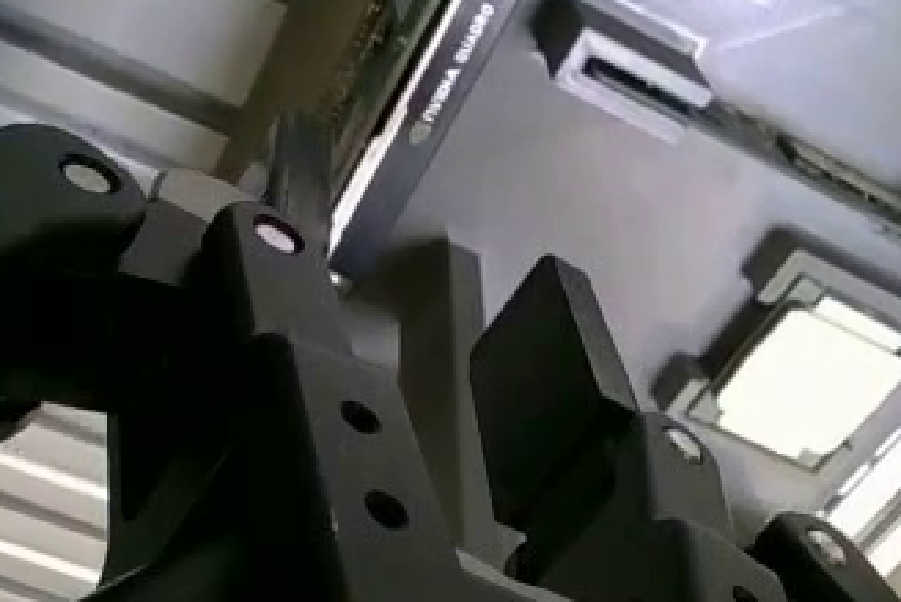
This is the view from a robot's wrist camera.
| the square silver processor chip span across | 4.8 cm |
